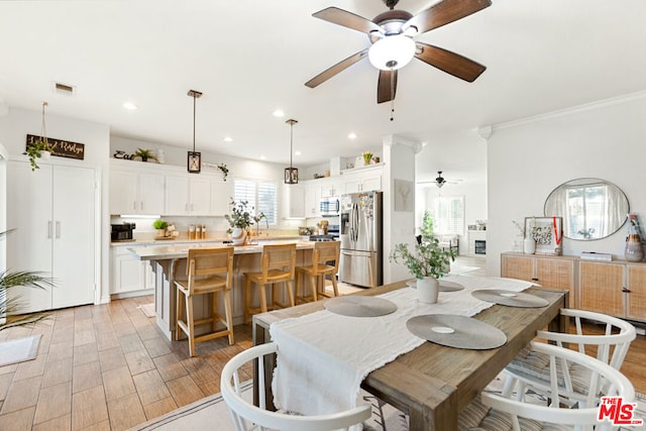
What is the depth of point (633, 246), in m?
3.037
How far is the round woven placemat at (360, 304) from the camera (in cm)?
155.7
